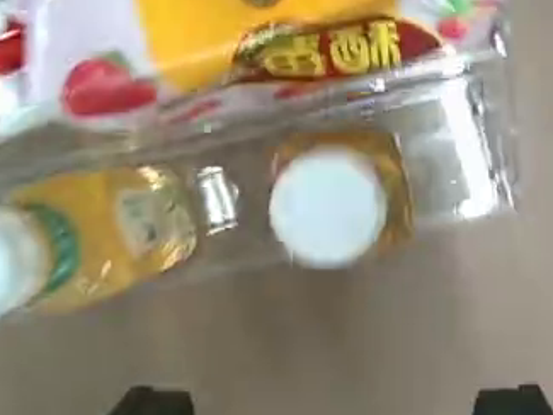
Compute the norm of the vector from the point at (50, 2) to the juice bottle at (334, 199).
A: 6.7 cm B: 11.1 cm
B
Tell me how far into the scene the juice bottle at (334, 199) sits, measured from the camera.
A: 11.3 cm B: 22.2 cm C: 5.8 cm D: 43.5 cm
B
How far back from the lens is the point at (341, 398)?
A: 39.4 cm B: 68.6 cm
A
Estimate the camera's range to the point at (121, 301).
A: 10.4 cm B: 20.8 cm C: 82.9 cm D: 41.5 cm
D
Judge whether the point at (426, 45) lies more than 10 cm away from the camera.
A: Yes B: No
A
I wonder if the point at (50, 2) is further away from the camera than the point at (57, 136).
A: No B: Yes
A
Camera distance of the point at (121, 266)?
A: 47.8 cm B: 31.4 cm
B
